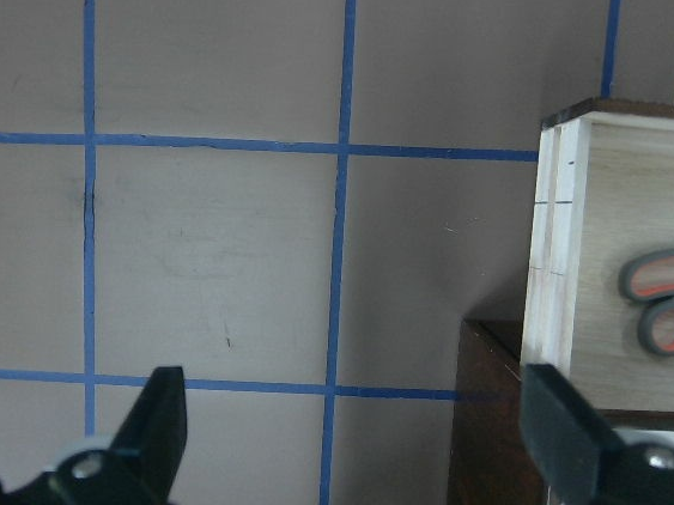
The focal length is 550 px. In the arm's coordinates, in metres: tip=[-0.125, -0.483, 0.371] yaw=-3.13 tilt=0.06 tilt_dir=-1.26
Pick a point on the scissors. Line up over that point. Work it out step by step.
Scissors: at (654, 280)
Spot straight below the gripper: (327, 261)
Error right in the picture ≈ 0.242 m
Error up in the picture ≈ -0.003 m
Picture right, in the arm's axes = (cos(yaw), sin(yaw)) = (cos(-3.13), sin(-3.13)) = (-1.000, -0.012)
Picture up, in the arm's axes = (-sin(yaw), cos(yaw)) = (0.012, -1.000)
Move = error right * picture right + error up * picture up = 0.242 * (-1.000, -0.012) + (-0.003) * (0.012, -1.000) = (-0.242, 0.000) m
Target = tip + move = (-0.125, -0.483) + (-0.242, 0.000) = (-0.367, -0.483) m
Length of the move = sqrt((-0.242)^2 + 0.000^2) = 0.242 m
Lined up before moving (within 0.02 m)? 0.242 >= 0.02, so no
